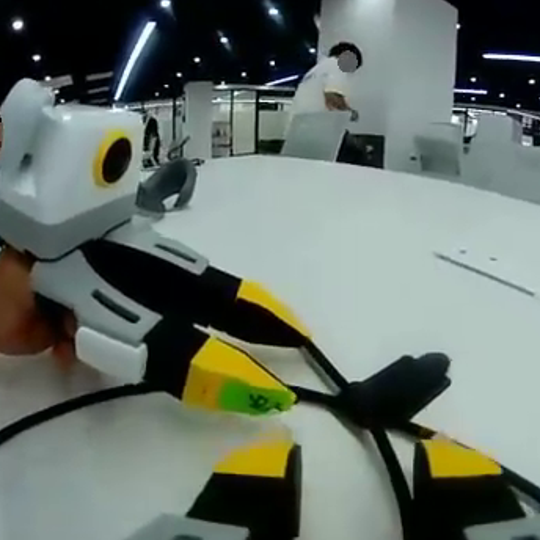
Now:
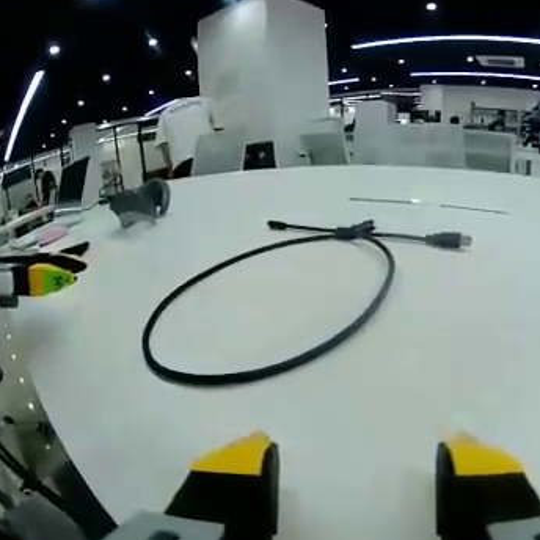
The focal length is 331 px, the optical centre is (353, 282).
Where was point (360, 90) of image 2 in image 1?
[486, 104]
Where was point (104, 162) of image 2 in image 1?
[216, 122]
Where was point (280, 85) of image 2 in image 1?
[400, 79]
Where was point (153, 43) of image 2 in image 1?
[273, 13]
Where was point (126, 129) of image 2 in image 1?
[244, 94]
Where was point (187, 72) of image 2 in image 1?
[311, 50]
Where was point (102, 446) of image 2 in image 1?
out of view
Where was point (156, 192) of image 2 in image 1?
[180, 176]
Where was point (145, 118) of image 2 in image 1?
[264, 87]
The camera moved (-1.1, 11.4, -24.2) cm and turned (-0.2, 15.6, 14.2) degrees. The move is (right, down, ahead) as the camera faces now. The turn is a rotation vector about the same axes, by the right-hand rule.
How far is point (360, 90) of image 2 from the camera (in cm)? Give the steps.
Match in image 1: (486, 104)
Lens distortion: too large to triangulate
Depth by eye ≈ 562.5 cm
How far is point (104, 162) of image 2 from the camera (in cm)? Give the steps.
Match in image 1: (216, 122)
Lens distortion: too large to triangulate
Depth by eye ≈ 465.9 cm
